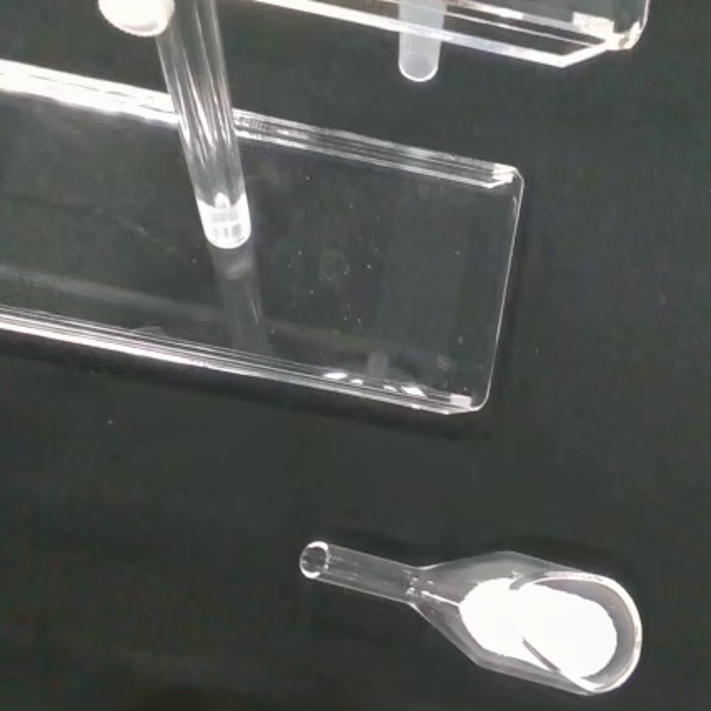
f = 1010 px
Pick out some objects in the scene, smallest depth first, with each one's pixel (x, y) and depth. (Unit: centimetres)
clear glass scoop: [530, 618]; 31.4 cm
white powder: [576, 635]; 31.5 cm

